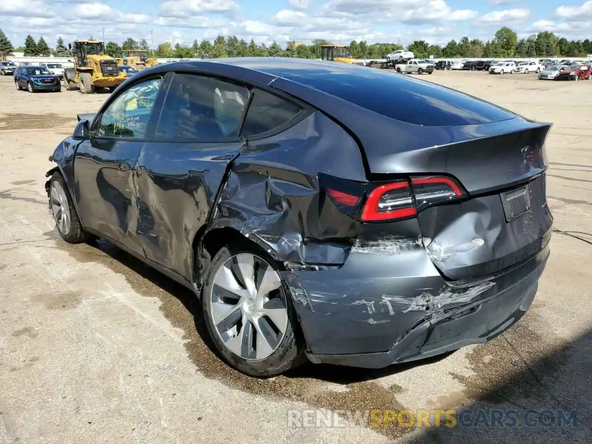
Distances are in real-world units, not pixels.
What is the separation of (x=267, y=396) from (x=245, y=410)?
0.16 meters

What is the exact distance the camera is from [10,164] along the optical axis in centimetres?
915

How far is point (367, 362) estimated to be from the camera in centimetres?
244

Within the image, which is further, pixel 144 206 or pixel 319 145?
pixel 144 206

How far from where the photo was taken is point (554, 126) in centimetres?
1434

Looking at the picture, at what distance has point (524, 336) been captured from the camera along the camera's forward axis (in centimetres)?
337

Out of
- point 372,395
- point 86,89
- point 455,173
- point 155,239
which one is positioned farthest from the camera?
point 86,89

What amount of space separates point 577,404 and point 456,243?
114cm

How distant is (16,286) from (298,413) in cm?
268

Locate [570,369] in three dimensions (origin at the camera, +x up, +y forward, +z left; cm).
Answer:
(-84, 299, -156)

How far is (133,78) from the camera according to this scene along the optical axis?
3.94m

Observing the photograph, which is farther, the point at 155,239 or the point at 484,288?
the point at 155,239

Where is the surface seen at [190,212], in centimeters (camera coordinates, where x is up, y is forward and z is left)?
(6, 309, 62)

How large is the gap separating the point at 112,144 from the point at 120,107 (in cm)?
33

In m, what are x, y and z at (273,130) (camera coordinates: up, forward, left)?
(0.48, 2.76, 0.12)

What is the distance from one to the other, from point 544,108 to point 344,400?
20.7 m

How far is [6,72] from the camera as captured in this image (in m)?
67.4

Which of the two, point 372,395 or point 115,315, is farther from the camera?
point 115,315

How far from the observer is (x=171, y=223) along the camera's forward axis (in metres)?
3.29

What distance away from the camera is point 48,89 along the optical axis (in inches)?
1246

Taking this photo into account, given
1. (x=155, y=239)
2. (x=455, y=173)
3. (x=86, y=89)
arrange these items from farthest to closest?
(x=86, y=89) → (x=155, y=239) → (x=455, y=173)

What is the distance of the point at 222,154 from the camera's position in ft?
9.63

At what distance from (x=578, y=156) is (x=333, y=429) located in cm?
916
